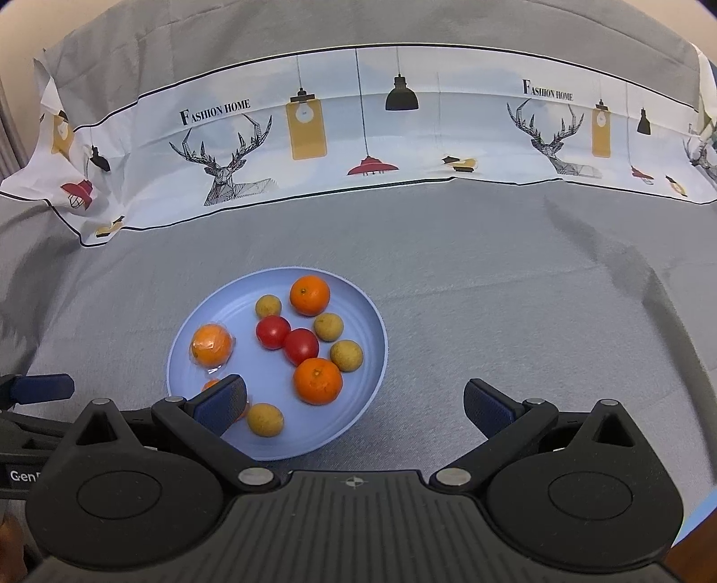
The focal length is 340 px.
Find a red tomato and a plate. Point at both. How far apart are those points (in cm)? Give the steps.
Red tomato: at (272, 328), depth ≈ 29.4 cm
Plate: at (309, 428), depth ≈ 25.0 cm
Offset in the image plane ≈ 8.4 cm
Depth offset = 29.4 − 25.0 = 4.4 cm
Straight-line distance = √(offset in the image plane² + depth offset²) = √(8.4² + 4.4²) = 9.5 cm
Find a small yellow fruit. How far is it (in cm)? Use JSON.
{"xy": [265, 419], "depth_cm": 24.0}
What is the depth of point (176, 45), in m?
0.39
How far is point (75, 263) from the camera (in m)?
0.42
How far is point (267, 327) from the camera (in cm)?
29.5
